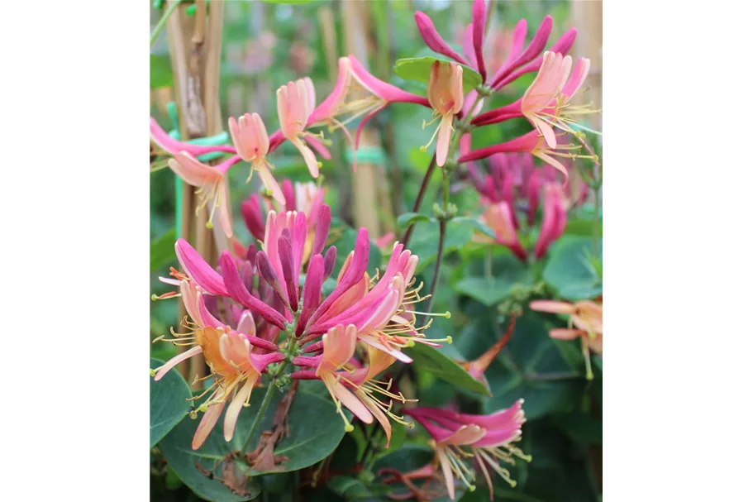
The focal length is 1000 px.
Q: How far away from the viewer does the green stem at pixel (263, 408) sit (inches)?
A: 13.6 inches.
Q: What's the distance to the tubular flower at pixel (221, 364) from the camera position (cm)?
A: 33.5 centimeters.
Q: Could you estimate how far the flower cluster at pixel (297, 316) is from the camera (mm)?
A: 352 millimeters.
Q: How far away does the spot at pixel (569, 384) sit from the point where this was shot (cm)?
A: 51.2 centimeters.
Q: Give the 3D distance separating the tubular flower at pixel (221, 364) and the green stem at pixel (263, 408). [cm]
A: 2.3 centimeters.
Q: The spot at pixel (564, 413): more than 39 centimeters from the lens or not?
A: Yes.
